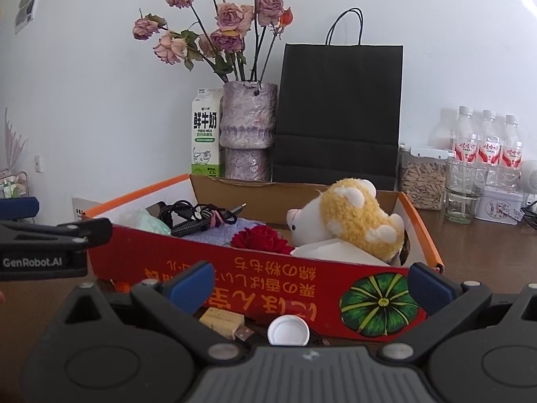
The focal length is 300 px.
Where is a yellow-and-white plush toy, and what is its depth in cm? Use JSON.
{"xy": [347, 212], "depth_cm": 29.5}
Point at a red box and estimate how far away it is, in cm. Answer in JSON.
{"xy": [263, 286], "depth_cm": 20.9}
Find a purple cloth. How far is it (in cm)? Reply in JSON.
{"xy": [219, 236], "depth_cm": 31.2}
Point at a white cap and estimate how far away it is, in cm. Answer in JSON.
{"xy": [288, 330], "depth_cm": 20.1}
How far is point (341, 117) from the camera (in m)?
0.58
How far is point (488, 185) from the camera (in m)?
0.55
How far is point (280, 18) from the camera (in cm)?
46.4
